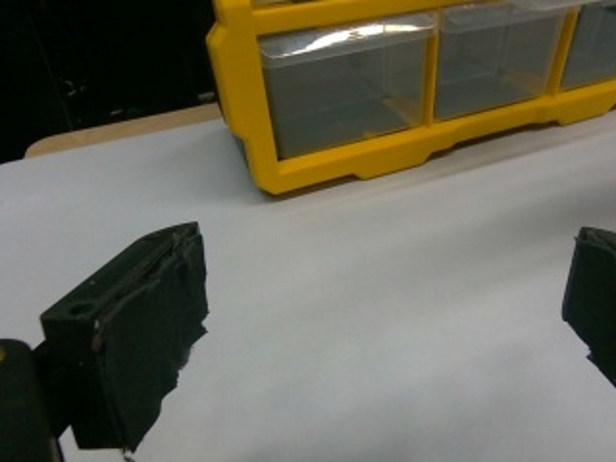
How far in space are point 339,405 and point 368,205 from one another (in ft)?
0.474

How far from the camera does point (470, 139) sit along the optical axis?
1.116 ft

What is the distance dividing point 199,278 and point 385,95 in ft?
0.757

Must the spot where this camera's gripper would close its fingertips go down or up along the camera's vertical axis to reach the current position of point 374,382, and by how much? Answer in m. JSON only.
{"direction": "down", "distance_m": 0.060}

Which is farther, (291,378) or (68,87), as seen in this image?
(68,87)

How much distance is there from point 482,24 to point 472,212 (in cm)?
12.5

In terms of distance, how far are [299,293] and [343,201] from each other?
0.088m

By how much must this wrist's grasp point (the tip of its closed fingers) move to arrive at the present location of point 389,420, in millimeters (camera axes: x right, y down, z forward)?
(14, 71, 58)

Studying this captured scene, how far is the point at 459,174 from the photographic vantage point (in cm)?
30.4

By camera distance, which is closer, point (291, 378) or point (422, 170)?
point (291, 378)

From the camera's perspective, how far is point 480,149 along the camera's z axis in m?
0.328

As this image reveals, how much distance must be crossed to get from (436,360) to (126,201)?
25.1 centimetres

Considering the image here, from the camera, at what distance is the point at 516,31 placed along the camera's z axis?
11.32 inches

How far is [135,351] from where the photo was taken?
73 mm

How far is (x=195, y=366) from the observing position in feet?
0.667

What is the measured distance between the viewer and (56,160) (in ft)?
1.275

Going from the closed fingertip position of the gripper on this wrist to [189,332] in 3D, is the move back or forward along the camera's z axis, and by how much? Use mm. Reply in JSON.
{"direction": "back", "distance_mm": 22}

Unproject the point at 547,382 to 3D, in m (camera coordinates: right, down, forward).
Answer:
(0.104, 0.066, 0.172)

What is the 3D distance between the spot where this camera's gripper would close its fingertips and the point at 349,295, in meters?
0.117

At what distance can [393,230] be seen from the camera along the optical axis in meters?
0.263

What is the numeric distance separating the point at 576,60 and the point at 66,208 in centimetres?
41.8

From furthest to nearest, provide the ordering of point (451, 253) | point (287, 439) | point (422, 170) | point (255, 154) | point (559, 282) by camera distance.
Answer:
point (422, 170) > point (255, 154) > point (451, 253) > point (559, 282) > point (287, 439)

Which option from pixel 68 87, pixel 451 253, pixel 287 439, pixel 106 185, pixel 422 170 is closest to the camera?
pixel 287 439

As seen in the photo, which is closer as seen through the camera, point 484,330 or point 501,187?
point 484,330

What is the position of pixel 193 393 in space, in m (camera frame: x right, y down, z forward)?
(-0.051, 0.073, 0.192)

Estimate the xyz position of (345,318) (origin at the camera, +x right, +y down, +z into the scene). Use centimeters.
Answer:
(2.0, 4.5, 21.4)

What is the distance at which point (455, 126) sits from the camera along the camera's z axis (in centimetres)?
31.2
